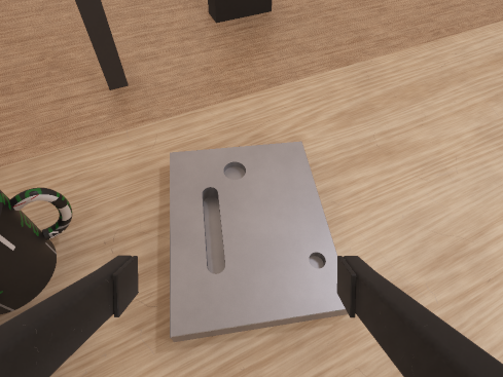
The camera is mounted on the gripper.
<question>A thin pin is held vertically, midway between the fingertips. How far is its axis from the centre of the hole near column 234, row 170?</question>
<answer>0.142 m</answer>
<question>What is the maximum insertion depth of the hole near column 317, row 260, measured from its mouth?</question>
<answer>0.009 m</answer>
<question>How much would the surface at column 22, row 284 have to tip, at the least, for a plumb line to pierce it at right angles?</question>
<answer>89°</answer>
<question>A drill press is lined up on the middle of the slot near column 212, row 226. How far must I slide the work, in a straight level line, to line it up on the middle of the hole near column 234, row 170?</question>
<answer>0.066 m</answer>
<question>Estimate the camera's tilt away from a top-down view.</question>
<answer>33°</answer>
